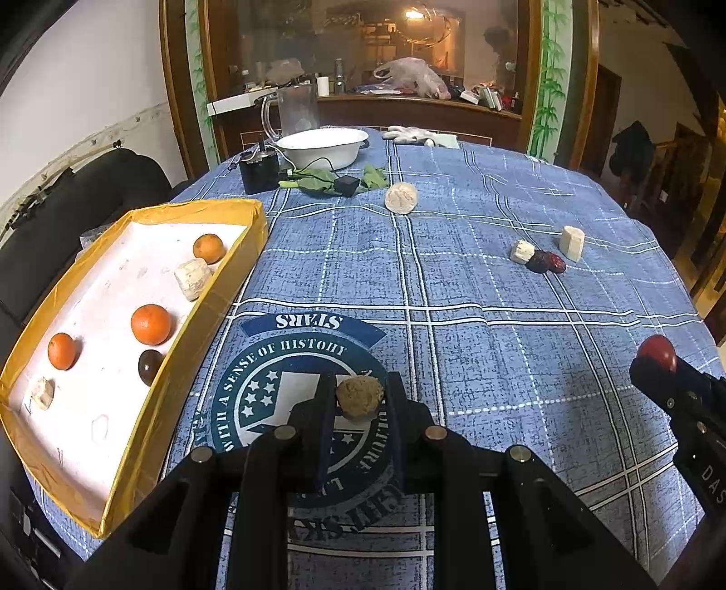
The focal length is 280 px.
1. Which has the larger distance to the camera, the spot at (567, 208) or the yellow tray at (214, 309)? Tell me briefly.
It would be the spot at (567, 208).
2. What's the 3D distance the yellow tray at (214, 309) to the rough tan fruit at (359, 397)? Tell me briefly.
About 11.9 cm, straight-line.
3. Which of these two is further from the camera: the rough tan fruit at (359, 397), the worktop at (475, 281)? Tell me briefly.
That's the worktop.
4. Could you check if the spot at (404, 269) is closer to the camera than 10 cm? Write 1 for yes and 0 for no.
0
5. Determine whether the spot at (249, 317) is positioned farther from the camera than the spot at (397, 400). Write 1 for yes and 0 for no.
1
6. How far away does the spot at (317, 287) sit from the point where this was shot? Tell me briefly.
Estimated at 21.2 cm.
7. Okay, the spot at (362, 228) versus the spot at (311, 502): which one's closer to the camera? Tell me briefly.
Going with the spot at (311, 502).
